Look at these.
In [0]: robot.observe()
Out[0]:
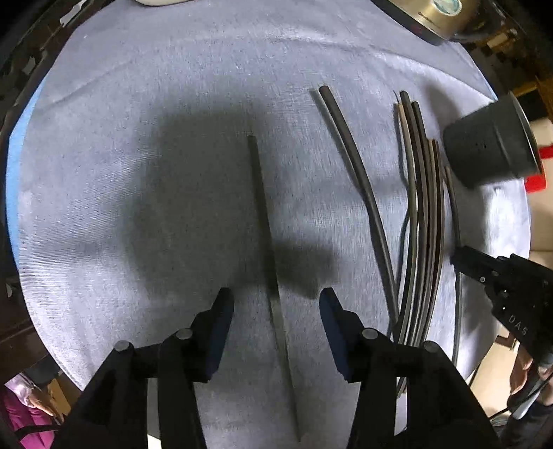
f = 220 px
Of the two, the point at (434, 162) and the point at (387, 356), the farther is the point at (434, 162).
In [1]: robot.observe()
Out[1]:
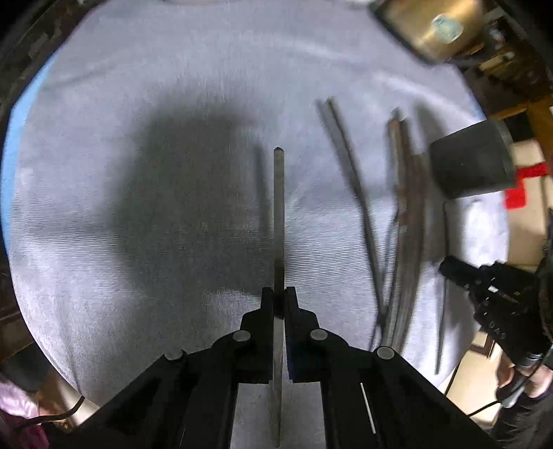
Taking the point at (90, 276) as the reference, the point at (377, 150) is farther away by 5.9cm.
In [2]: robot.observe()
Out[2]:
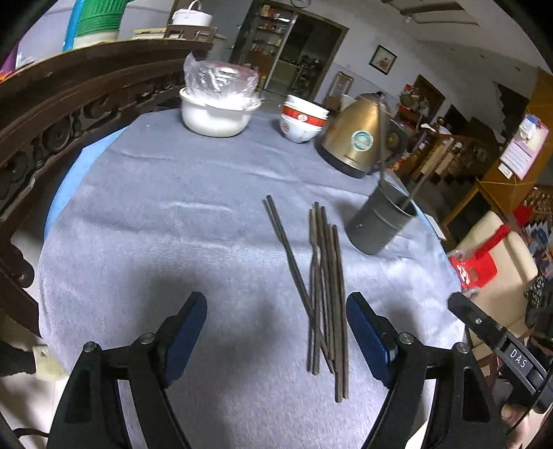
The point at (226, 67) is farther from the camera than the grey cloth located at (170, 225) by 9.3cm.
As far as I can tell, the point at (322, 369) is 18.3cm from the camera.
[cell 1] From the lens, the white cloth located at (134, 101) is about 10.9cm away.
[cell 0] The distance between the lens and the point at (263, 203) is 12.3cm.
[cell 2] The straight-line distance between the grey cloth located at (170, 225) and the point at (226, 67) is 32.3cm.
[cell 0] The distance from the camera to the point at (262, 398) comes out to 11.6cm.
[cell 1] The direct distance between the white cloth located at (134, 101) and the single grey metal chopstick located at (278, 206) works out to 12.8cm.
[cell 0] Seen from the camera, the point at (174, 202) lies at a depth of 11.6cm.
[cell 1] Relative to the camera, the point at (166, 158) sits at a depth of 11.5cm.
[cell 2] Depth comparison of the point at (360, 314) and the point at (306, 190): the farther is the point at (306, 190).
